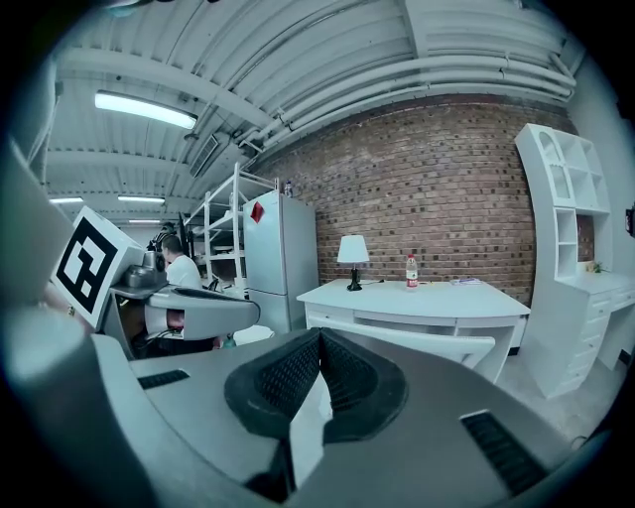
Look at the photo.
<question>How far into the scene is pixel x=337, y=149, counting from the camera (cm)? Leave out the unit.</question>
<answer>144.8</answer>
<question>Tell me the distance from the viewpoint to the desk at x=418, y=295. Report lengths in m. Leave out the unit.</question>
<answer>0.760</answer>
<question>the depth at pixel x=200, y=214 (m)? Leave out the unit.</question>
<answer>2.440</answer>
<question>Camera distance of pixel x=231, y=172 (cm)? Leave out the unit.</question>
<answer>235.7</answer>
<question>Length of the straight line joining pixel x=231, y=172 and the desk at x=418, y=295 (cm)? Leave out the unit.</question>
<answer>326.3</answer>
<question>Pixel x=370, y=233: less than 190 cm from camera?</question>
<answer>Yes.</answer>
